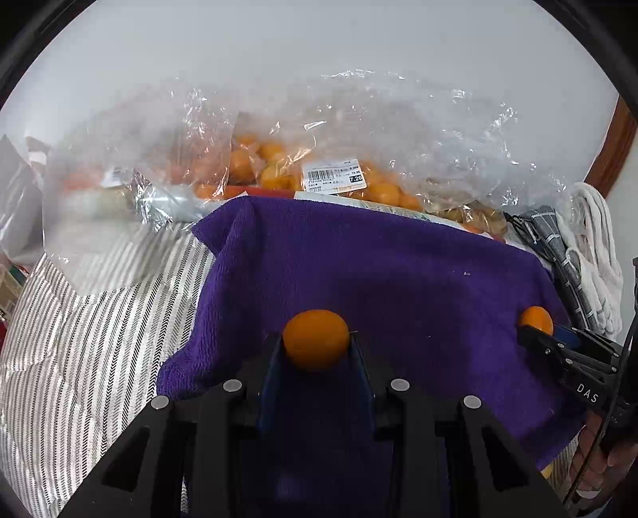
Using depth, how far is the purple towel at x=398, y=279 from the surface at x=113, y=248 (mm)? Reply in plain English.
Roughly 240 millimetres in a straight line.

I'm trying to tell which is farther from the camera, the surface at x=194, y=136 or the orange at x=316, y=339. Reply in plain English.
The surface at x=194, y=136 is the farther one.

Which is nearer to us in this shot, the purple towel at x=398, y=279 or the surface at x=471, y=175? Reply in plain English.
the purple towel at x=398, y=279

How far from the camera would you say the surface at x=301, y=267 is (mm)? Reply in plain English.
Close to 167 millimetres.

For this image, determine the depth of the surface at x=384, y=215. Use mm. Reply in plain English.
It's 181 millimetres away.

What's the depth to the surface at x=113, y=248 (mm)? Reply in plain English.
Roughly 157 millimetres from the viewpoint.

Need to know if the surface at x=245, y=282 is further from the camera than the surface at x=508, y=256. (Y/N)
N

